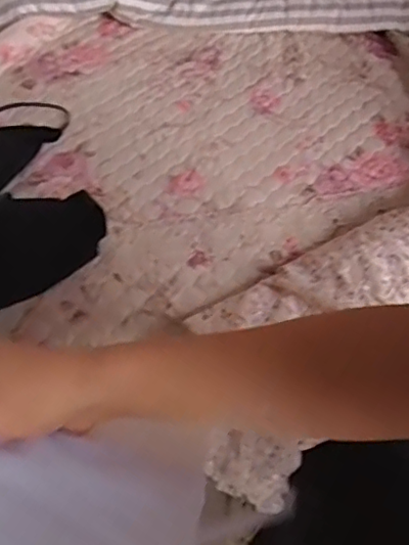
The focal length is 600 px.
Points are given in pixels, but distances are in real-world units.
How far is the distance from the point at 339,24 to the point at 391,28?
7.1cm

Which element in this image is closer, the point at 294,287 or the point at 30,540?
the point at 30,540

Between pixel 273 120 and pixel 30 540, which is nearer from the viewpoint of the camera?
pixel 30 540

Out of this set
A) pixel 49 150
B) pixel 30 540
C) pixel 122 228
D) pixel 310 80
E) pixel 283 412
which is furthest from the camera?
pixel 310 80

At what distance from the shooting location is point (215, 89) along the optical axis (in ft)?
2.49

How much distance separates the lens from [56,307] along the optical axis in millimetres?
595

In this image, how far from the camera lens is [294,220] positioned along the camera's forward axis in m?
0.64

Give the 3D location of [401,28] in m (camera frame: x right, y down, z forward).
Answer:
(0.270, -0.335, 0.816)

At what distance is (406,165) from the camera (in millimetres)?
676

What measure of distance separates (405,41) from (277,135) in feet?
0.83

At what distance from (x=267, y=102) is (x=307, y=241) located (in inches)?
8.58

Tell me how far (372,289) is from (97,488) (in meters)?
0.32

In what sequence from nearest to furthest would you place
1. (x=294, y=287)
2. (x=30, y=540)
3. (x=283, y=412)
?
(x=30, y=540) → (x=283, y=412) → (x=294, y=287)

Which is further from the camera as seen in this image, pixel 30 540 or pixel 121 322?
pixel 121 322

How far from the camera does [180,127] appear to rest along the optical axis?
28.15 inches

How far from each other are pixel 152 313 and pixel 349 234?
21.1 centimetres

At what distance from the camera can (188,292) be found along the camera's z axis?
60.0 cm

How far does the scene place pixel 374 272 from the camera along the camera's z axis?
557mm

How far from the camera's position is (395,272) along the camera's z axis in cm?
55.2

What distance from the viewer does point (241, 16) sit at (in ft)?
2.66

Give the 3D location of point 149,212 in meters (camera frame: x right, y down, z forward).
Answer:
(-0.057, -0.064, 0.641)

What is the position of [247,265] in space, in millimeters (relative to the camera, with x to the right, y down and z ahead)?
(44, -8, 609)

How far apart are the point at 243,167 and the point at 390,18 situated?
335 millimetres
